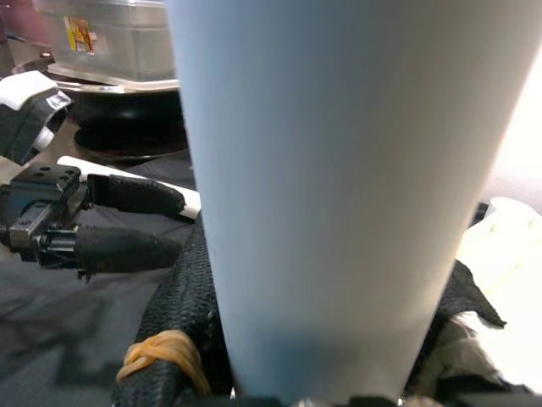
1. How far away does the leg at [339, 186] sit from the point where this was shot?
4.4 cm
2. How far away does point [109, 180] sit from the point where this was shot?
25.0 cm
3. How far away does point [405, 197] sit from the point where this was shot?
4.5 cm
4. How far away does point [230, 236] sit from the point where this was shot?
5.6 cm
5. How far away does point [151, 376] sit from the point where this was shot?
6.0 cm
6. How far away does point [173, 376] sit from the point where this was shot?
6.0 cm
